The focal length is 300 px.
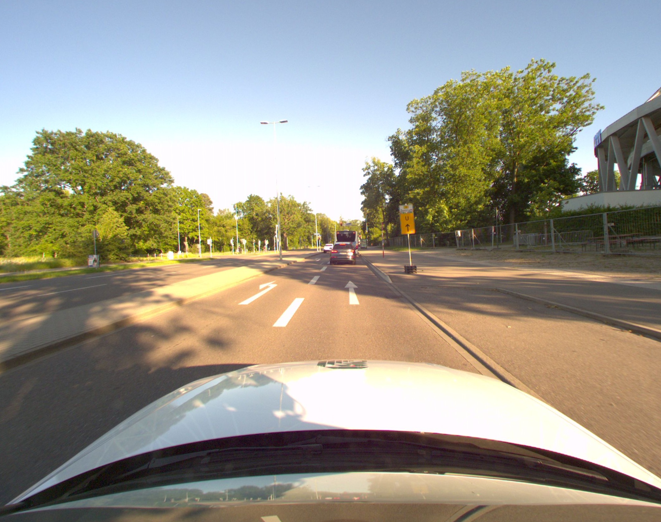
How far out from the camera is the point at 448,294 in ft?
27.9

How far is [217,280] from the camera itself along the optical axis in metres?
12.2

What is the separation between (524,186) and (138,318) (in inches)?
1905

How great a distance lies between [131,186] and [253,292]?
45.8 meters

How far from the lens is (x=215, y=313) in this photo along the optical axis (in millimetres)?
6938

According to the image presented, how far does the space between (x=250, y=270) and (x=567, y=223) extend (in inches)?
966

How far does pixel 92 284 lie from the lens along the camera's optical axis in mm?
13647

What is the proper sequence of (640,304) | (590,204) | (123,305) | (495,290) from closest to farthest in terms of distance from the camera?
(640,304), (123,305), (495,290), (590,204)

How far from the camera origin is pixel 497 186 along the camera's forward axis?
51.6 meters

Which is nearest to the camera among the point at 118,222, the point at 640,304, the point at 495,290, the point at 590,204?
the point at 640,304

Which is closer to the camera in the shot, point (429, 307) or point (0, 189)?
point (429, 307)

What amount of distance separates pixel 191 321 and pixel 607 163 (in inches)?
3746

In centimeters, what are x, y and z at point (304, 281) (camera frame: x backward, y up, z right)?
(-1245, -81, -102)

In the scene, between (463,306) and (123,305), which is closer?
(463,306)

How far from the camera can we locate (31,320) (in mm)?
6327

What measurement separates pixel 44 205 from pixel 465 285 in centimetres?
5833

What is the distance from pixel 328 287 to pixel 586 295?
695cm

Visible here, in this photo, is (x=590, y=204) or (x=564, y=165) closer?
(x=590, y=204)

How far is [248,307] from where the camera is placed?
296 inches

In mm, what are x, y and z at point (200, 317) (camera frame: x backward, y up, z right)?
(-6619, -1182, -2740)

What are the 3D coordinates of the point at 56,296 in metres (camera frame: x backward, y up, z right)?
(-10.36, -1.14, -9.01)

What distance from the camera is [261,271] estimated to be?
1607cm

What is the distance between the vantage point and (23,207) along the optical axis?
126ft
